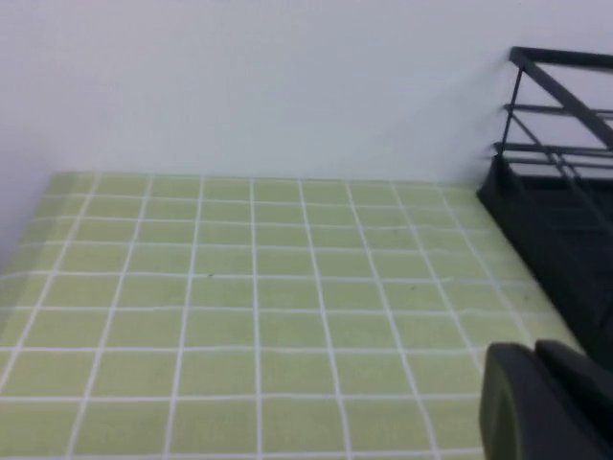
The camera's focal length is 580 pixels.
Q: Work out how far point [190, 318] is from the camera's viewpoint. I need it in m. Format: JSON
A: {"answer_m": 0.378}
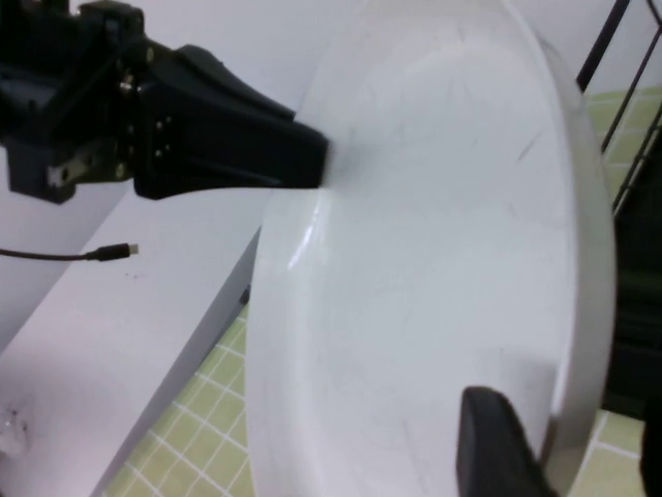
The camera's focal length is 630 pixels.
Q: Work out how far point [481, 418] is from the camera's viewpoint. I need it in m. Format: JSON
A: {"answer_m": 0.101}
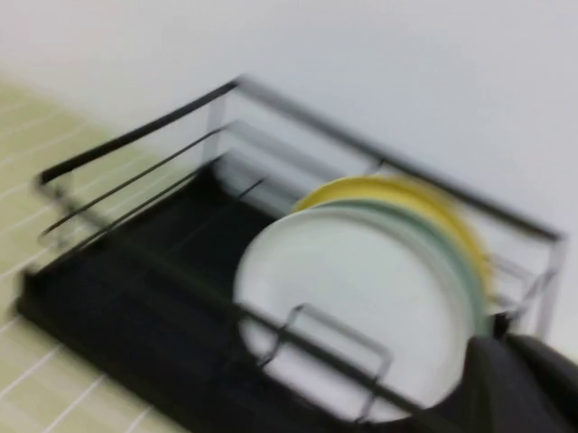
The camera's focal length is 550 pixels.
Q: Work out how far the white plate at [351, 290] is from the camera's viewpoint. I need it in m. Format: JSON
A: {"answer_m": 0.415}
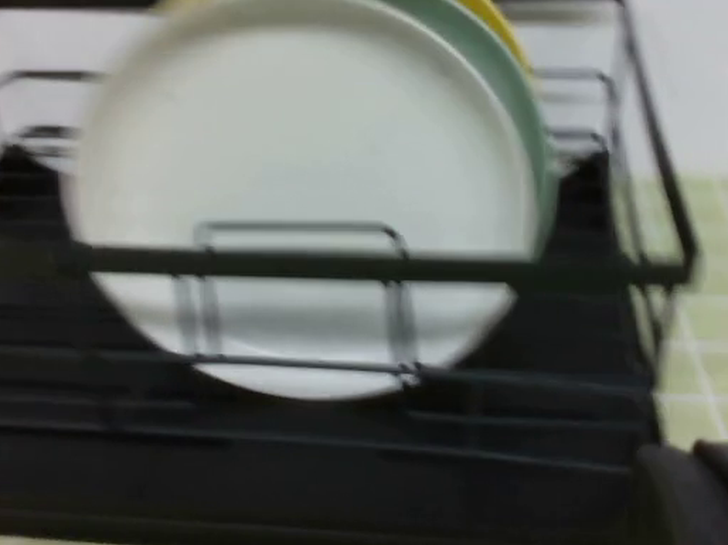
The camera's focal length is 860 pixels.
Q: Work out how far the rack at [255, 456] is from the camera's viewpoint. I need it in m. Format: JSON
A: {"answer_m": 0.381}
